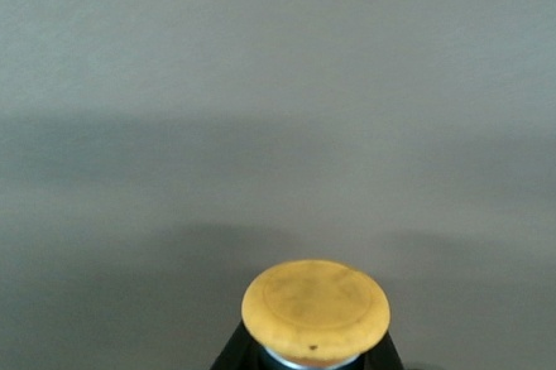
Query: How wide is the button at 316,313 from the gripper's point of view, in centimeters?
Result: approx. 3.8 cm
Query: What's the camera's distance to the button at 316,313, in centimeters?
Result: approx. 11.9 cm
